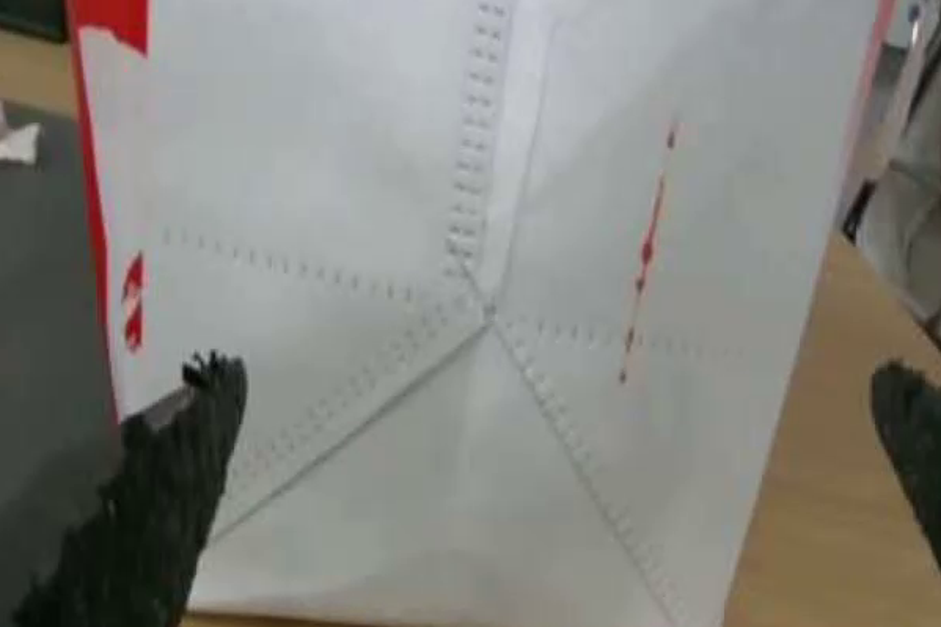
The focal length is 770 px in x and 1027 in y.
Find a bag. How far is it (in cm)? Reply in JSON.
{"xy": [468, 113], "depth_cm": 20.5}
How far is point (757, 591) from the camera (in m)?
0.323
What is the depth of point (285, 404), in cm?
22.6
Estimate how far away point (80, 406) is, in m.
0.342
